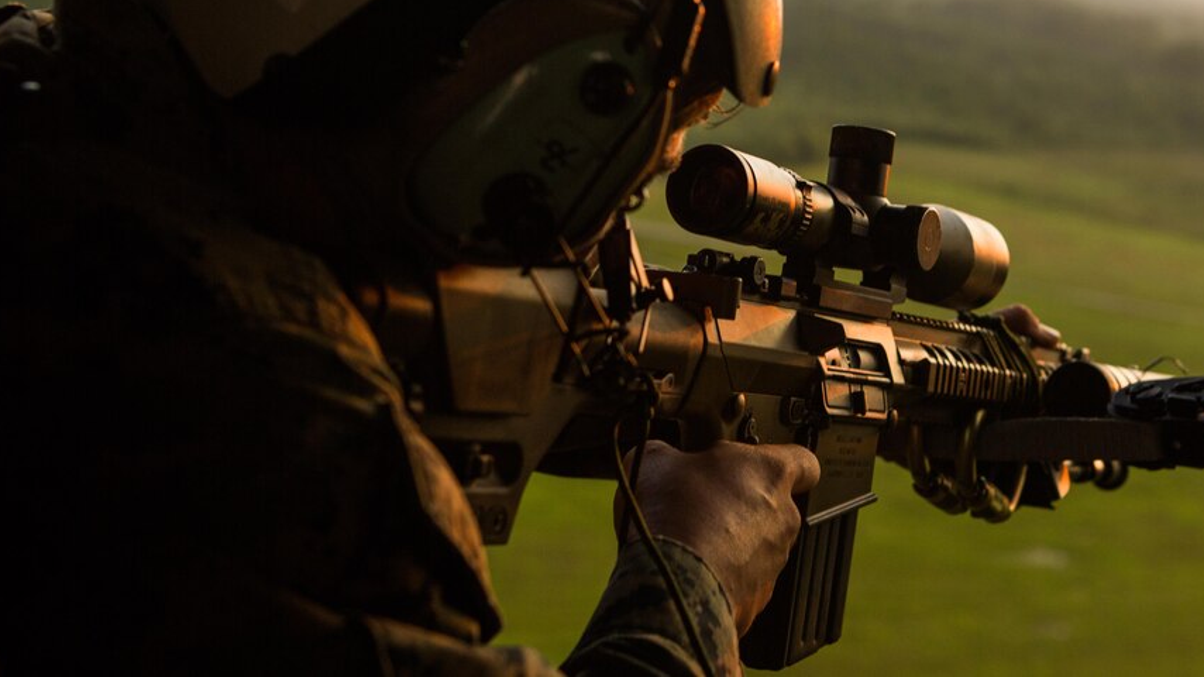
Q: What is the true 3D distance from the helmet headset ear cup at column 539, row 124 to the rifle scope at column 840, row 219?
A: around 1.5 ft
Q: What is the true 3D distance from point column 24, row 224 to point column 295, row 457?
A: around 0.5 ft
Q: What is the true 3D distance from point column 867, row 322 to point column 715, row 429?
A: around 0.7 ft
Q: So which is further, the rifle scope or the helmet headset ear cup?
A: the rifle scope
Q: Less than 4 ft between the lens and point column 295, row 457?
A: yes
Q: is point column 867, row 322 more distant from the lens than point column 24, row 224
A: yes
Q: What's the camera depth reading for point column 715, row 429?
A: around 4.4 ft
